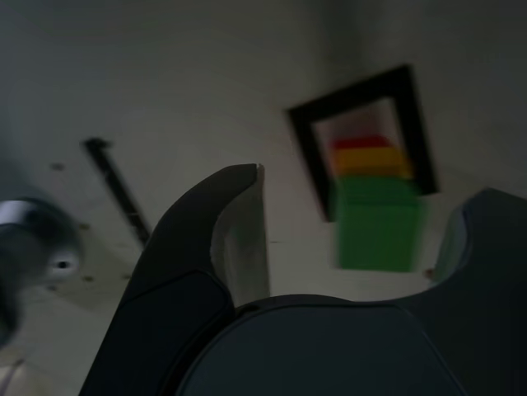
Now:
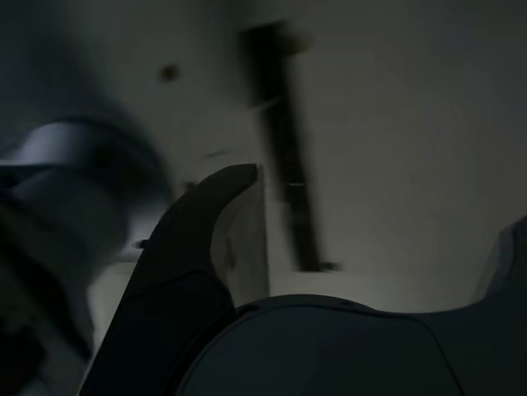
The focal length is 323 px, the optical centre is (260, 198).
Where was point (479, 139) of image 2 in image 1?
[203, 173]
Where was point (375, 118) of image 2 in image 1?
[153, 172]
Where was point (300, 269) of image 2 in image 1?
hidden
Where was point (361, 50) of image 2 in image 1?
[134, 142]
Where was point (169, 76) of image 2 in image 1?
[58, 168]
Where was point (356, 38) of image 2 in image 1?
[129, 137]
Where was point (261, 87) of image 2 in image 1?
[99, 167]
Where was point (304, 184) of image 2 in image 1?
[137, 213]
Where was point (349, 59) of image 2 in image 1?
[131, 147]
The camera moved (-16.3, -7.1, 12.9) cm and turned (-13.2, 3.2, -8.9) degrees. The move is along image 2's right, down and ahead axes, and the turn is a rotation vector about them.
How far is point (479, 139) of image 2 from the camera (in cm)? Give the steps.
Match in image 1: (203, 173)
Lens distortion: small
With the camera's turn undone = (203, 173) rotated by (13.2, -3.2, 8.9) degrees = (192, 84)
Shift in x = 192 - 479 = -287 px
Pixels from centre = 192 - 260 = -68 px
Depth = (focal length · move right - pixels from centre · move ahead) / shift = (323 · (-16.3) - (-68) · 12.9) / (-287) = (-5264.9 - (-877.2)) / (-287) = -4387.7 / (-287) = 15.3 cm
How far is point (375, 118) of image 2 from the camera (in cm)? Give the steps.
Match in image 1: (153, 172)
Lens distortion: small
With the camera's turn undone = (153, 172) rotated by (13.2, -3.2, 8.9) degrees = (138, 74)
Shift in x = 138 - 375 = -237 px
Pixels from centre = 138 - 260 = -122 px
Depth = (focal length · move right - pixels from centre · move ahead) / shift = (323 · (-16.3) - (-122) · 12.9) / (-237) = (-5264.9 - (-1573.8)) / (-237) = -3691.1 / (-237) = 15.6 cm
